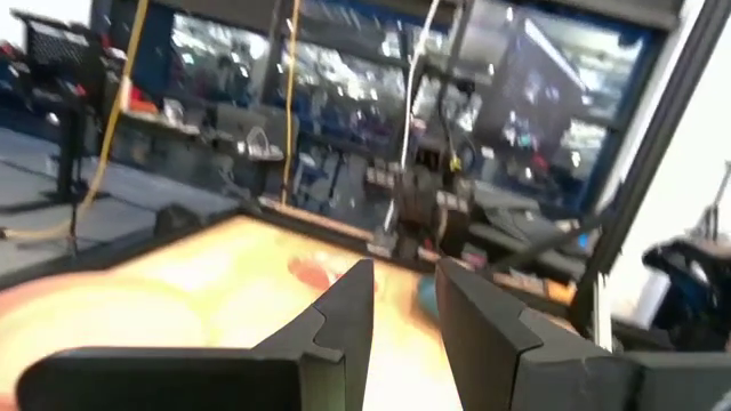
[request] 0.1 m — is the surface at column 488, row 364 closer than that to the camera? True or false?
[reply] True.
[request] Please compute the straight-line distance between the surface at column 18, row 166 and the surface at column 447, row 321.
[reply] My estimate is 3705 mm.
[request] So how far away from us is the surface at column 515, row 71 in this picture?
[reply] Depth: 1090 mm.
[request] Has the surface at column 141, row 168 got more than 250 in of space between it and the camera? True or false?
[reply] False.
